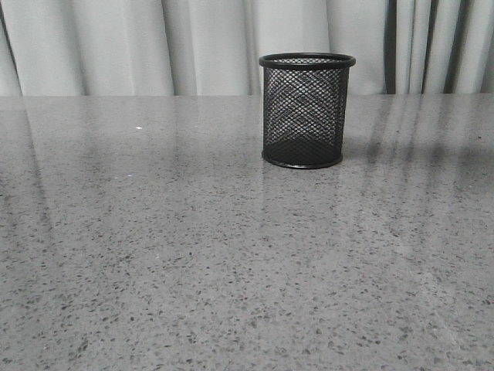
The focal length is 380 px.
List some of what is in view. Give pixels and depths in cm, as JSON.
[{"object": "grey pleated curtain", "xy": [49, 48], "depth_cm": 64.1}, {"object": "black wire mesh bucket", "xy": [305, 97], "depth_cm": 33.2}]
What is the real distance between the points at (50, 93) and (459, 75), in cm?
73.7
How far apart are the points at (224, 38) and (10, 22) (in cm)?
35.5
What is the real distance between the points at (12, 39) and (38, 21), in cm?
6.1
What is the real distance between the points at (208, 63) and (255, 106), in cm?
13.7
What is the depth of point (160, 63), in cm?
65.4
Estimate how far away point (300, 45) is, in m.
0.637
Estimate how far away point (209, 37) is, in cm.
63.5
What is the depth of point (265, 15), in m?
0.640
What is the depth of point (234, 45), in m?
0.648
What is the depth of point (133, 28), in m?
0.627
